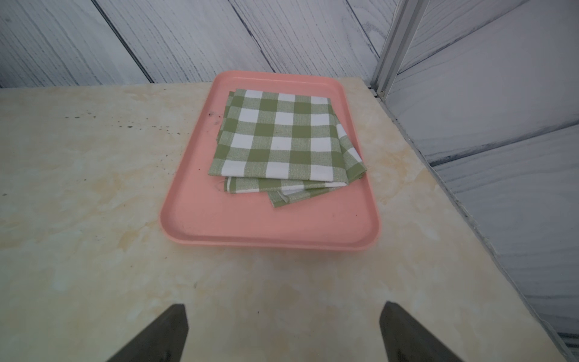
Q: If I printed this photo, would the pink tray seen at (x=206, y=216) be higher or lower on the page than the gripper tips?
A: Higher
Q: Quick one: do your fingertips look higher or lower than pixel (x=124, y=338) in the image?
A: Higher
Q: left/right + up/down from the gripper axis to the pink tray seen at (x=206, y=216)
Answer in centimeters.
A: Left by 8.3cm and down by 2.6cm
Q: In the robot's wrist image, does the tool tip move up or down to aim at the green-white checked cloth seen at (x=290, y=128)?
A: Up
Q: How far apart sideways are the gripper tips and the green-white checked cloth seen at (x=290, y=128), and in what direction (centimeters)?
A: Right by 0.4cm
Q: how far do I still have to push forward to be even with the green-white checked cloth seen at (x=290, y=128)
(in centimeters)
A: 21.2cm
